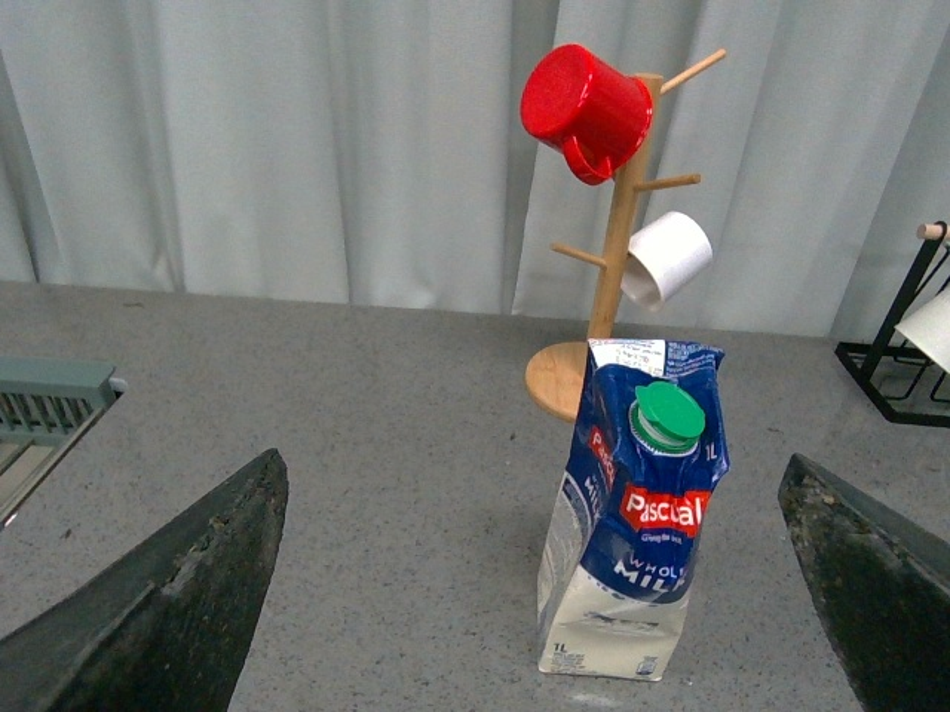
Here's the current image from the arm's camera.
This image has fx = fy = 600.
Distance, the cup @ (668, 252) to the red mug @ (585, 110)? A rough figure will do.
169mm.
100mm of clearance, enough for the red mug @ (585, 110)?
Yep.
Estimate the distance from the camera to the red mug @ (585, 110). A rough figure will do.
393mm.
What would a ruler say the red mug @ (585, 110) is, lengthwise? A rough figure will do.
92mm.
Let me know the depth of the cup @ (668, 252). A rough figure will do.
513mm.
